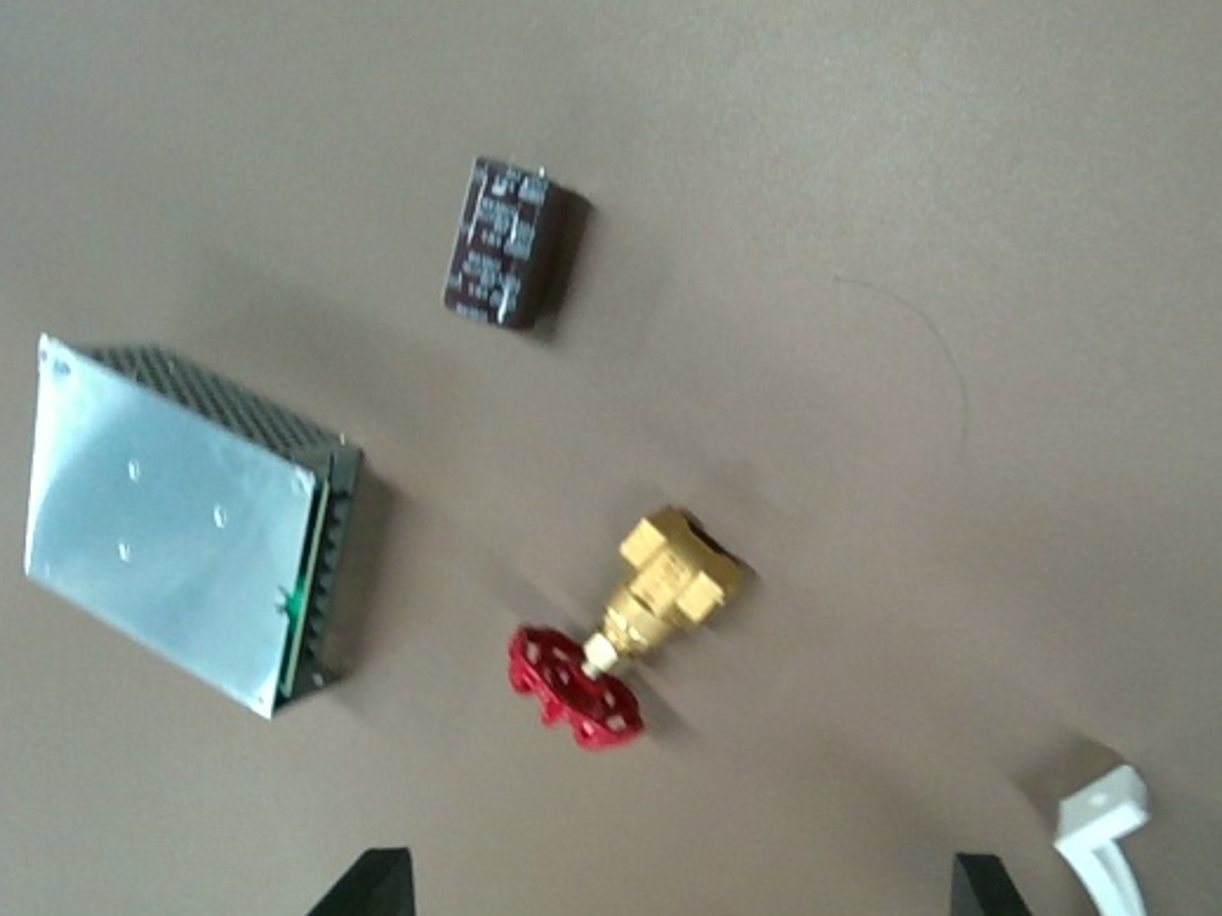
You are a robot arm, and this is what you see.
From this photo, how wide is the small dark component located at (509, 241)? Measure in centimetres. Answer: 2.8cm
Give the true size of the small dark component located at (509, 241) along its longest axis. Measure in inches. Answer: 1.8in
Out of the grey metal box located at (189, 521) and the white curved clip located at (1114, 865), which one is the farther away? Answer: the grey metal box
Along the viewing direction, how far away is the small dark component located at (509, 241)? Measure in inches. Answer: 10.8in
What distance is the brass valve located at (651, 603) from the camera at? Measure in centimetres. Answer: 28.4cm
